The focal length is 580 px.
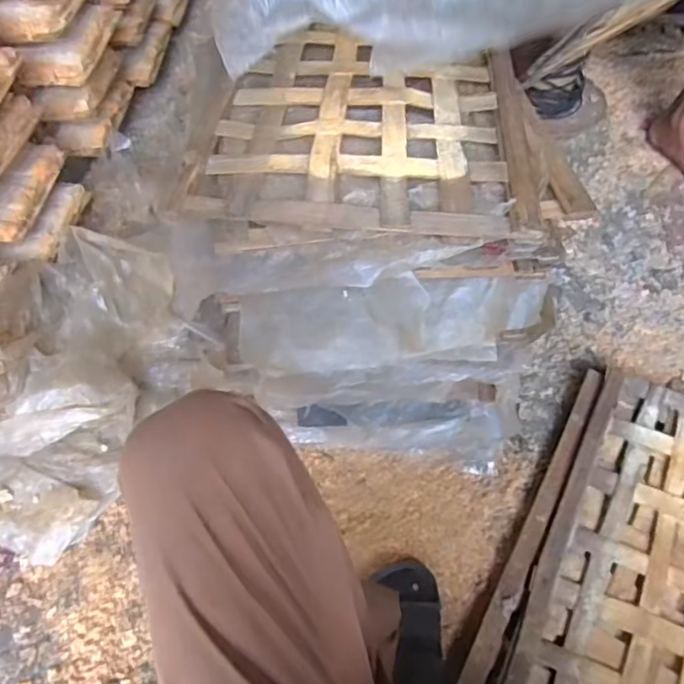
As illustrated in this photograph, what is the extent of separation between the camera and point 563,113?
127.2cm

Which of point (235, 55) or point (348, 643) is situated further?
point (348, 643)

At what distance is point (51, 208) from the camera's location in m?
0.978

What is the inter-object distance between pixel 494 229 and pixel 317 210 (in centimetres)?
15.9

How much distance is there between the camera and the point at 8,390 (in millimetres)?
830

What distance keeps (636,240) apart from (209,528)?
103.4 cm

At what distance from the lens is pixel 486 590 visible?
0.752 meters

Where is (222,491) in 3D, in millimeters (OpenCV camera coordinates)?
(-77, 97, 375)

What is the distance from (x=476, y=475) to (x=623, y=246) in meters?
0.579

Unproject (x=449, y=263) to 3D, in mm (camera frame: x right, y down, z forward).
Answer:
(99, -73, 533)

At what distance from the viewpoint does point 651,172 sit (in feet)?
3.910

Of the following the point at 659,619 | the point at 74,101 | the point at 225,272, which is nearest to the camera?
the point at 225,272

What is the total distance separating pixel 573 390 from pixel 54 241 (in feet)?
2.890

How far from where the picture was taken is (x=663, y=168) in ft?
3.904

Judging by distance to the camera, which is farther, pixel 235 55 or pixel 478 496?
pixel 478 496

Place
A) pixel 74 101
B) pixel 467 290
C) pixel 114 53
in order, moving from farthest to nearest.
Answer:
1. pixel 114 53
2. pixel 74 101
3. pixel 467 290

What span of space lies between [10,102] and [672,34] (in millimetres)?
1482

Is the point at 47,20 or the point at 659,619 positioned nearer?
the point at 659,619

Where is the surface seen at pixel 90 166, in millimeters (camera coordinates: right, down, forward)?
(-500, -349, 1152)

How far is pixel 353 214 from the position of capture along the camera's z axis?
524mm

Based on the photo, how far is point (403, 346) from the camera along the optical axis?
58.7 cm

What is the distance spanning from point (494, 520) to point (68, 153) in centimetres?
100.1

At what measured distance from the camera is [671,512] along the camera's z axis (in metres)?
0.766
